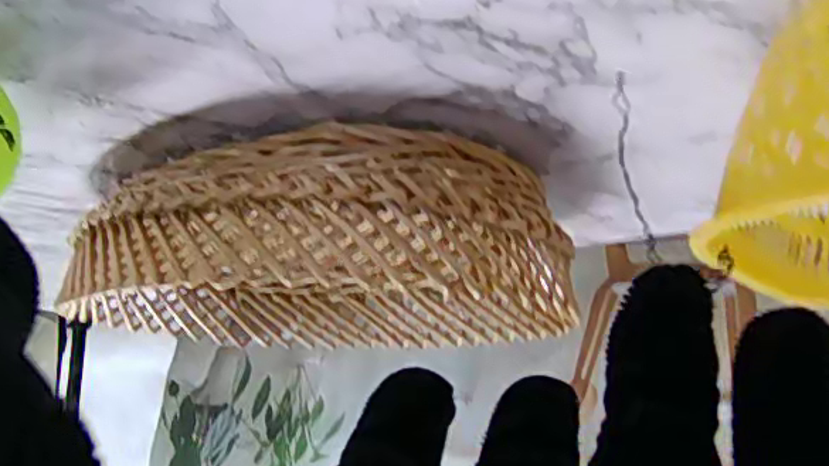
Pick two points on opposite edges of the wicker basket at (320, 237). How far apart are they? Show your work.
True size ≈ 23.7 cm
Edges: (73, 238), (563, 233)
Size in pixels = √((563 - 73)² + (238 - 233)²) = 490 px
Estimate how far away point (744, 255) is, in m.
0.25
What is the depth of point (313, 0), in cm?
23.1
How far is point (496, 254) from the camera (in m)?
0.31
